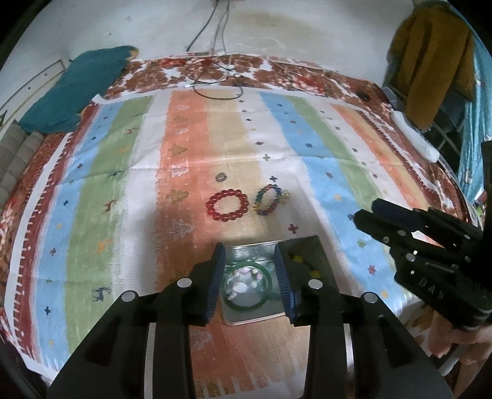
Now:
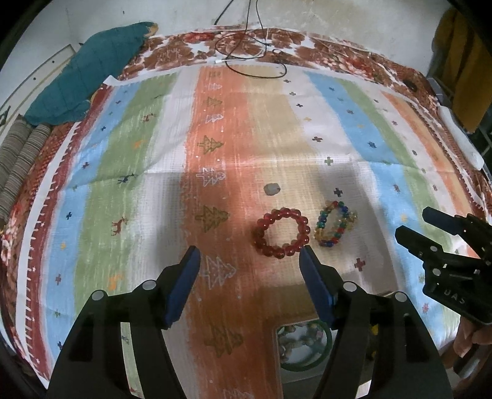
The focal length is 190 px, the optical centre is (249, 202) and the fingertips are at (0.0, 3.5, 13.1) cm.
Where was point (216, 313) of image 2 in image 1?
[178, 258]
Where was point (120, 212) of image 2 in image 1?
[110, 196]
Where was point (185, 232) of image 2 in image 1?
[159, 206]
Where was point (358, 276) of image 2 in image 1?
[292, 237]
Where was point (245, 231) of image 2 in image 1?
[200, 204]
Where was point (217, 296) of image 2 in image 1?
[179, 245]
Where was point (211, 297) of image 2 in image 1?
[175, 246]
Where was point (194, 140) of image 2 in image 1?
[166, 147]
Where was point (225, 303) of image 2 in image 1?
[185, 251]
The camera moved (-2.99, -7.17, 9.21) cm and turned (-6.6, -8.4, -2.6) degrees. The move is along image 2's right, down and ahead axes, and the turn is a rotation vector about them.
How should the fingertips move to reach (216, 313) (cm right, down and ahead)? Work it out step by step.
Match in image 1: (178, 258)
Lens distortion: too large to triangulate
Estimated depth ≈ 17.6 cm
Right of the camera ≈ -3.5 cm
Down from the camera ≈ 11.9 cm
From the fingertips = (right, down, depth) - fingertips = (-3.5, 11.9, 17.6) - (0.0, 3.5, 13.1) = (-3.5, 8.4, 4.5) cm
Is that point where the fingertips would close? no
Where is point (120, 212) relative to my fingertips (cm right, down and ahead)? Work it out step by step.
Match in image 1: (110, 196)
Lens distortion: too large to triangulate
Estimated depth ≈ 22.7 cm
Right of the camera ≈ -18.6 cm
Down from the camera ≈ 1.4 cm
From the fingertips = (right, down, depth) - fingertips = (-18.6, 1.4, 22.7) - (0.0, 3.5, 13.1) = (-18.6, -2.1, 9.6) cm
Is that point where the fingertips would close? no
